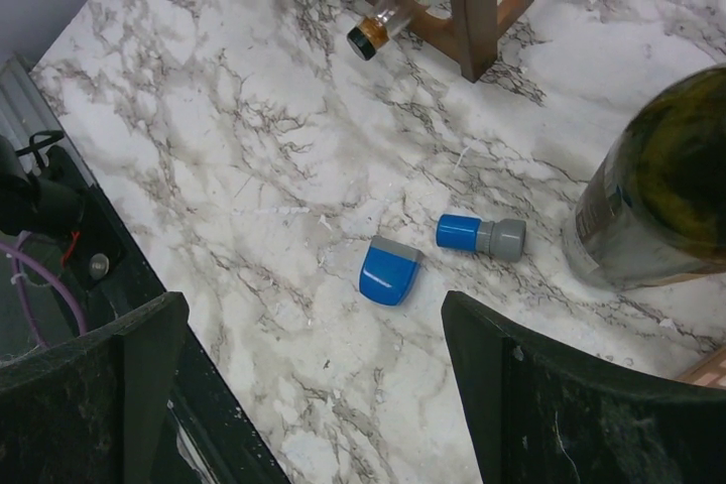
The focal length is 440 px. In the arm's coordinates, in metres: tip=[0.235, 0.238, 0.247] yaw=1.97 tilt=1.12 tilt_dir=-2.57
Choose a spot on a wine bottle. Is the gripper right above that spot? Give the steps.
Wine bottle: pixel (659, 229)
Spot straight below the gripper: (423, 323)
Gap right in the image ≈ 0.121 m
Gap up in the image ≈ 0.028 m
Image right, in the arm's axes = (cos(yaw), sin(yaw)) = (cos(1.97), sin(1.97)) = (-0.389, 0.921)
Image up, in the arm's axes = (-sin(yaw), cos(yaw)) = (-0.921, -0.389)
Move = gap right × image right + gap up × image up = 0.121 × (-0.389, 0.921) + 0.028 × (-0.921, -0.389) = (-0.073, 0.101) m
Goal = tip + move = (0.235, 0.238) + (-0.073, 0.101) = (0.162, 0.339) m
Length of the move = √((-0.073)² + 0.101²) = 0.125 m
Lined up (within 0.02 m)? 0.125 ≥ 0.02, so no
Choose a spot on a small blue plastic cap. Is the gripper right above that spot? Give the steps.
Small blue plastic cap: pixel (458, 227)
Spot straight below the gripper: (423, 323)
Gap right in the image ≈ 0.035 m
Gap up in the image ≈ 0.072 m
Image right, in the arm's axes = (cos(yaw), sin(yaw)) = (cos(1.97), sin(1.97)) = (-0.389, 0.921)
Image up, in the arm's axes = (-sin(yaw), cos(yaw)) = (-0.921, -0.389)
Move = gap right × image right + gap up × image up = 0.035 × (-0.389, 0.921) + 0.072 × (-0.921, -0.389) = (-0.080, 0.004) m
Goal = tip + move = (0.235, 0.238) + (-0.080, 0.004) = (0.155, 0.242) m
Length of the move = √((-0.080)² + 0.004²) = 0.080 m
Lined up (within 0.02 m)? 0.080 ≥ 0.02, so no
